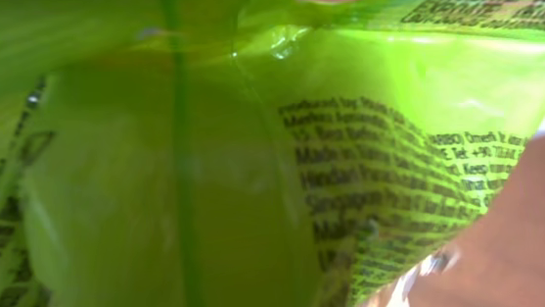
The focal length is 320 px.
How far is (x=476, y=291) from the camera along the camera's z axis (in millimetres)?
471

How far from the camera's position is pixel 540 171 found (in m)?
0.51

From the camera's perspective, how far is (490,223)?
1.593 ft

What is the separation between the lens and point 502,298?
1.556 ft

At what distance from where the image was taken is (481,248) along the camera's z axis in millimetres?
479

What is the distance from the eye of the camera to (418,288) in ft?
1.51

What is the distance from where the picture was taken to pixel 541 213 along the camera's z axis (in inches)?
19.59

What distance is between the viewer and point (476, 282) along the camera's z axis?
472mm

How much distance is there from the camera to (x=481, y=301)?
18.51 inches
